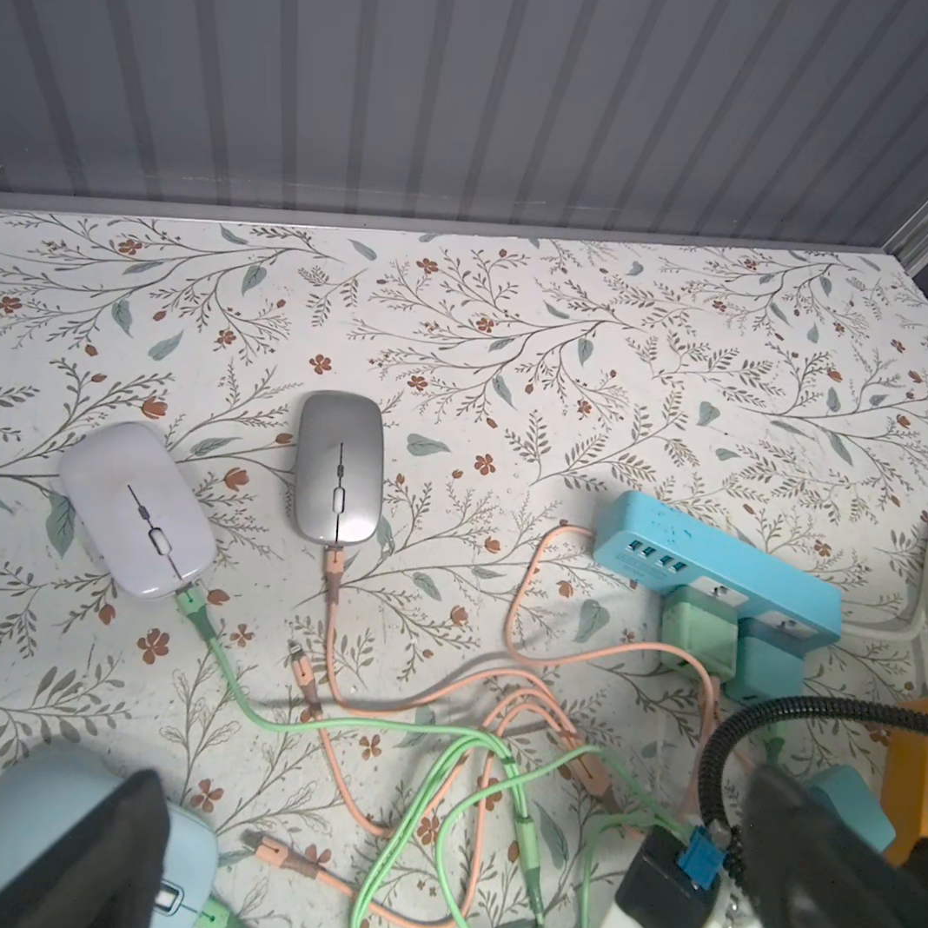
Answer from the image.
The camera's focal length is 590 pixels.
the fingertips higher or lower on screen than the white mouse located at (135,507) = lower
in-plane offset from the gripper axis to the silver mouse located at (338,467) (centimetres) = 7.2 to the left and 8.2 down
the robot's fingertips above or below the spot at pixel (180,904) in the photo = above
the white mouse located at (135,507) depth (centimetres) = 32.8
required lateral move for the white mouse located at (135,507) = left
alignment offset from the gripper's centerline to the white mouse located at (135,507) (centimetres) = 17.7 to the left and 8.1 down
